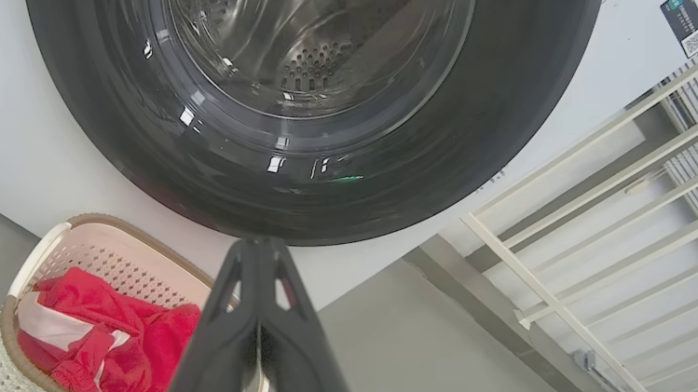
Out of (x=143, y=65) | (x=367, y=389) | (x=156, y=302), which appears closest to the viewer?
(x=143, y=65)

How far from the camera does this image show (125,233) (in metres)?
0.504

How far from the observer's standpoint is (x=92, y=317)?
0.407m

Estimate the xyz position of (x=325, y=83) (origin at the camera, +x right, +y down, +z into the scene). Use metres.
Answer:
(-0.025, -0.116, 0.473)

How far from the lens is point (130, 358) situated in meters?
0.394

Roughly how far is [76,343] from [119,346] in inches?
1.54

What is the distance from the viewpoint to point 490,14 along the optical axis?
407mm

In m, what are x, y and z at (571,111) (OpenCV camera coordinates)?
(0.213, -0.083, 0.490)

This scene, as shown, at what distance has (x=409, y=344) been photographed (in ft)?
3.920

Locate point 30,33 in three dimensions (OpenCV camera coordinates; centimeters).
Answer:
(-30.3, -15.7, 37.9)

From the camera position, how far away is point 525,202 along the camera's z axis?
1699 mm

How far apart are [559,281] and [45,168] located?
5.960ft

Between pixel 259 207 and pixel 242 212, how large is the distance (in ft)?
0.063

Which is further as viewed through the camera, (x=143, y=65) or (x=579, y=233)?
(x=579, y=233)

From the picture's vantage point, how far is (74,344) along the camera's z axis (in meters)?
0.357

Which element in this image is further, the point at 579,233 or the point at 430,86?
the point at 579,233

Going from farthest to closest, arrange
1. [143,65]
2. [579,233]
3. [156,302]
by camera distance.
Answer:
[579,233] > [156,302] > [143,65]

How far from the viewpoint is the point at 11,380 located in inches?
13.19

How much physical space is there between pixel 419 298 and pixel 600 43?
3.487ft

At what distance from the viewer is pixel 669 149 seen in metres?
1.490

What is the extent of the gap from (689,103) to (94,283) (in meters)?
1.608

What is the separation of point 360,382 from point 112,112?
2.360ft
